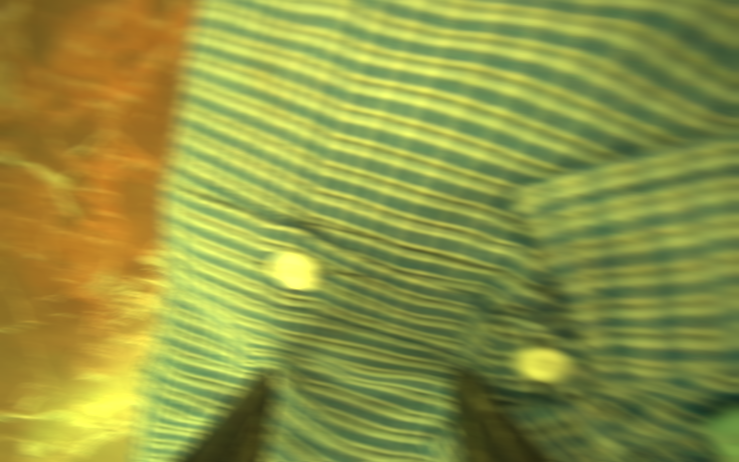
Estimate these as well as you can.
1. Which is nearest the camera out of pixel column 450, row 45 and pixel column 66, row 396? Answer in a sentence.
Pixel column 450, row 45 sits closer.
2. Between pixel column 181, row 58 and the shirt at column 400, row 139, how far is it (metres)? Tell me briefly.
About 0.11m.
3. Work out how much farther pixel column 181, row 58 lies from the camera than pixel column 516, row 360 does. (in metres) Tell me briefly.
0.04m, approximately.
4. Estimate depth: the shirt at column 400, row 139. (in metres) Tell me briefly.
Looks like 0.07m.
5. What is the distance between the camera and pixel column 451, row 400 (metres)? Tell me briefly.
0.09m.
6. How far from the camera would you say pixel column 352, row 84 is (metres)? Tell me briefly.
Roughly 0.07m.
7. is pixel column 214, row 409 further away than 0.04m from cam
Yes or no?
yes
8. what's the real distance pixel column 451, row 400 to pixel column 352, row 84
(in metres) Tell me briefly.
0.10m or so.
